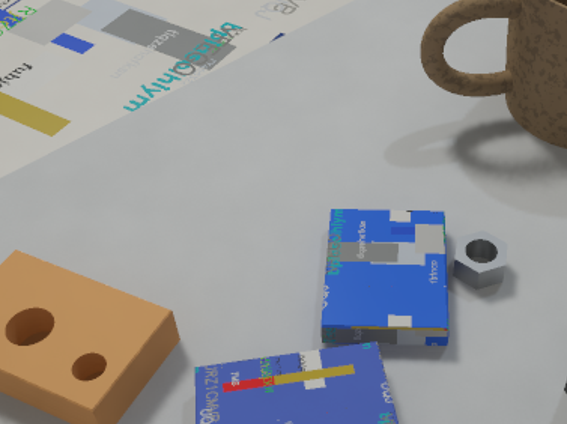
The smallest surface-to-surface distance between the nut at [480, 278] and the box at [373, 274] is 0.003 meters.
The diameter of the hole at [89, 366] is 0.011 meters.
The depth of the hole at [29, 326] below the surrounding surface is 0.014 meters.
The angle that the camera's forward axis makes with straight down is 45°.
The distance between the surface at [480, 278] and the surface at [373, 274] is 0.040 meters.
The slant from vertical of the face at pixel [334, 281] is 89°.
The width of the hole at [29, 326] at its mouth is 0.016 meters.
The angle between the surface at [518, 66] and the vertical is 3°.
